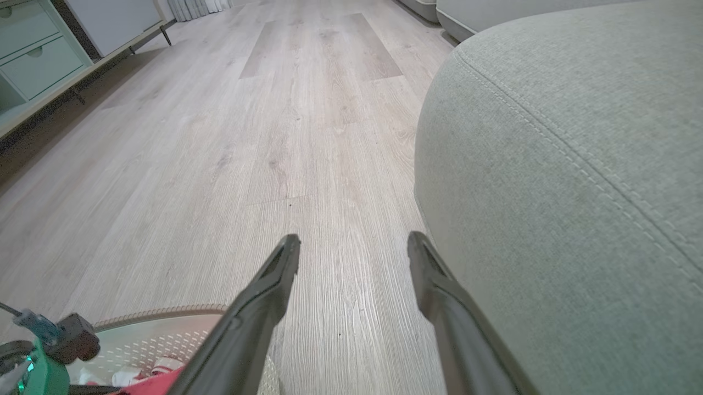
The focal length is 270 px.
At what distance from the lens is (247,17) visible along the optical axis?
101.60 inches

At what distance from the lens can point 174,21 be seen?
116.01 inches

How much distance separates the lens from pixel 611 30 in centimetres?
21.4

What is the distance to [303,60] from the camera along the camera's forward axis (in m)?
1.438

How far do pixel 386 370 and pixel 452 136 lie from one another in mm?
339

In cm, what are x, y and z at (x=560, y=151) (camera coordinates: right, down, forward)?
(13.2, -3.0, 17.0)

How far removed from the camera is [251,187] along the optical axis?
2.438 ft

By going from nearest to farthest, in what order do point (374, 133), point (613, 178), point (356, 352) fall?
point (613, 178) < point (356, 352) < point (374, 133)

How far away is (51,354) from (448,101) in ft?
1.417

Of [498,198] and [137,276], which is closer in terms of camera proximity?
[498,198]

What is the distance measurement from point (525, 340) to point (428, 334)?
0.253 meters

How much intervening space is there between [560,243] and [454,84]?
0.648ft

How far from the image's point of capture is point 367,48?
1.418 metres

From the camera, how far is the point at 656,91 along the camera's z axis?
0.503 feet

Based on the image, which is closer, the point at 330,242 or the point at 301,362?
the point at 301,362

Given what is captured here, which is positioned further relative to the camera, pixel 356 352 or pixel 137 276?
pixel 137 276

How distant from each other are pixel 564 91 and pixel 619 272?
128 millimetres

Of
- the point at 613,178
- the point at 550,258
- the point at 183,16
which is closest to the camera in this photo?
the point at 613,178

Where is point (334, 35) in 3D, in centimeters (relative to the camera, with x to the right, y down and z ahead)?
(-10.0, -100.0, 167.3)

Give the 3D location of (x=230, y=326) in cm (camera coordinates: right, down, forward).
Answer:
(-3.3, 3.5, 7.4)

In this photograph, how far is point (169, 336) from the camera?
1.200 ft

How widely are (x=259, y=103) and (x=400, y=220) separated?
845mm

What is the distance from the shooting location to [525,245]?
0.610ft
